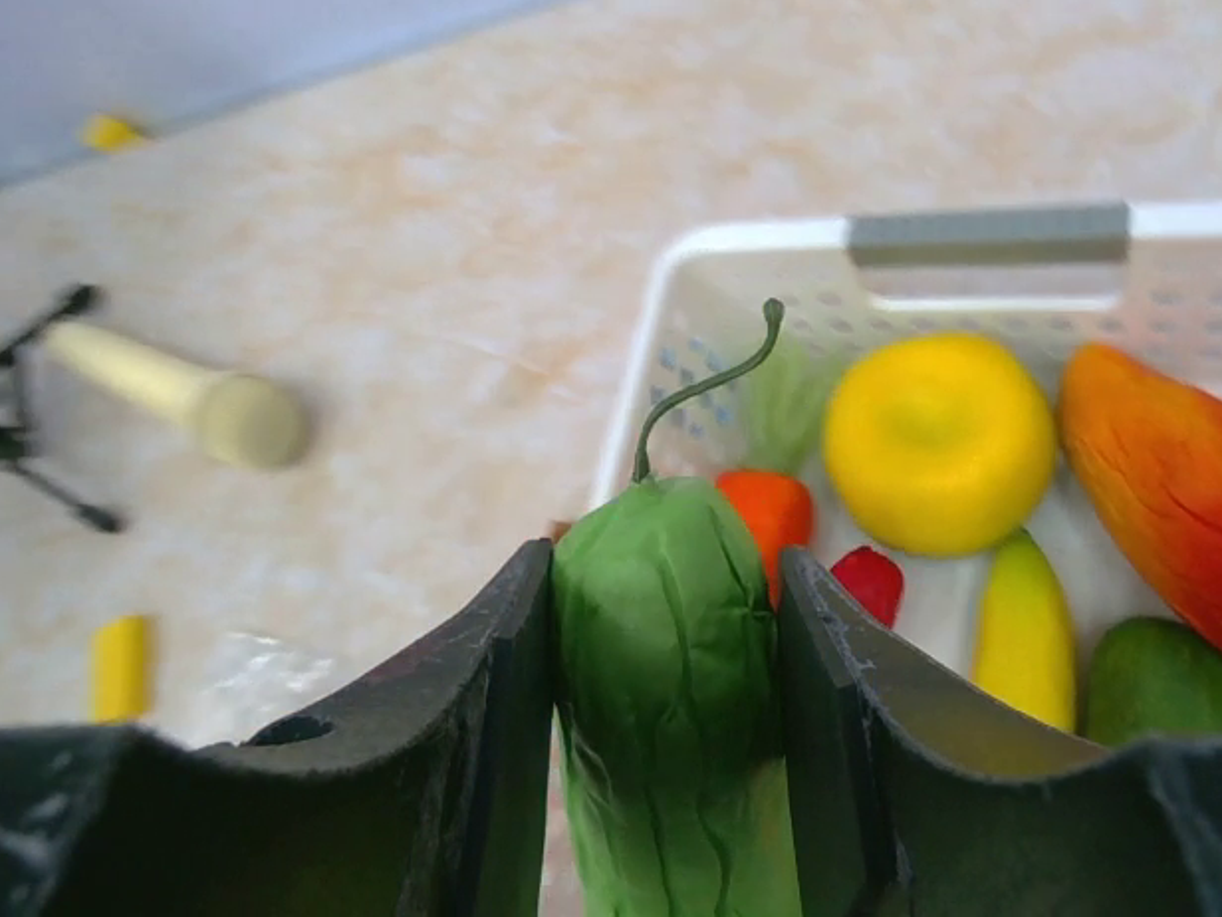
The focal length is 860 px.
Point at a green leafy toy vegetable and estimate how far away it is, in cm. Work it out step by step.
Location: (677, 808)
Edge pixels: (556, 615), (768, 608)
Size in pixels = √((768 - 556)² + (615 - 608)²) = 212 px
Actual size ≈ 3.2 cm
Distance from the camera = focal length × actual size / size in pixels = 860 × 3.2 / 212 = 13.0 cm
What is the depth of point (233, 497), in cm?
44.9
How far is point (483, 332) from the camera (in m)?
0.429
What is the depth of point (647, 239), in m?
0.412
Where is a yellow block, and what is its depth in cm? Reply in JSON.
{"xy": [122, 638], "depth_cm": 42.0}
